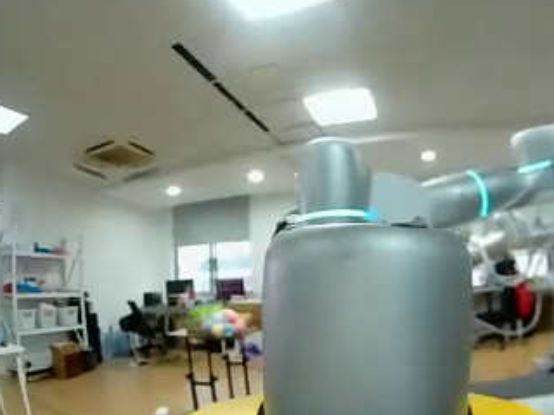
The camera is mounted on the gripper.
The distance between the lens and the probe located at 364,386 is 0.065 m.
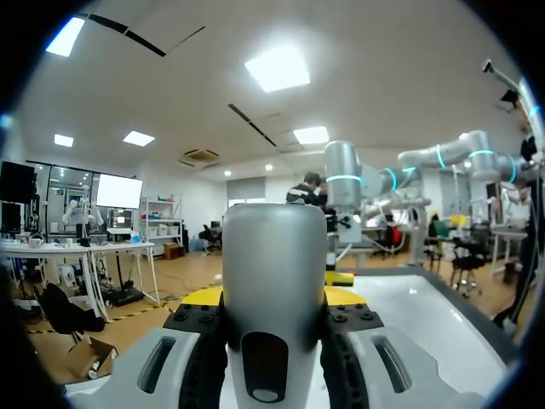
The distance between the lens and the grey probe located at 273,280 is 0.069 m.
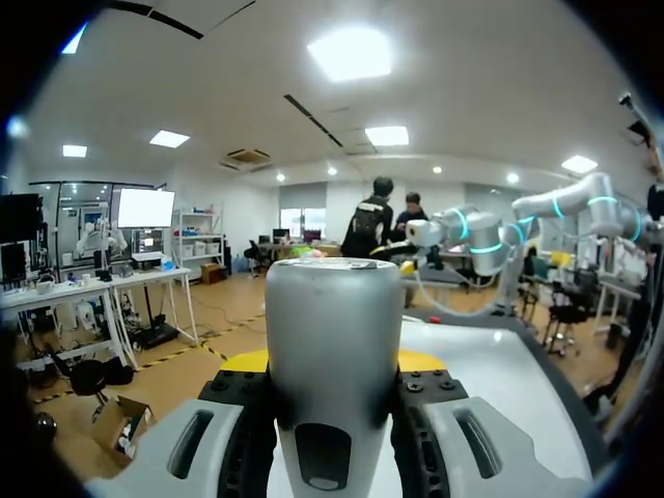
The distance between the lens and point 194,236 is 3.730 m.
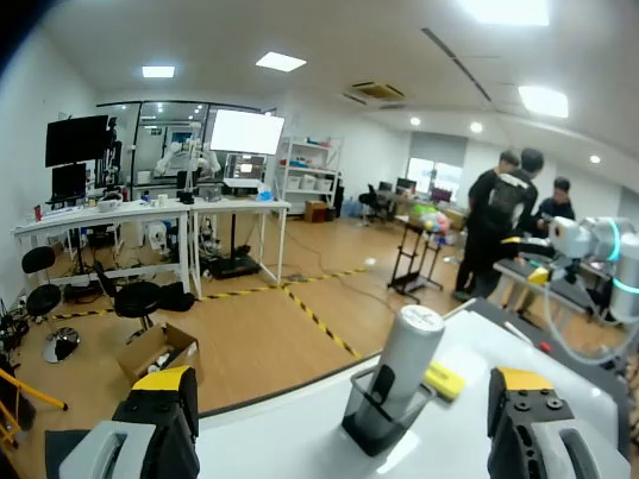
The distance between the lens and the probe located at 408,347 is 0.196 m.
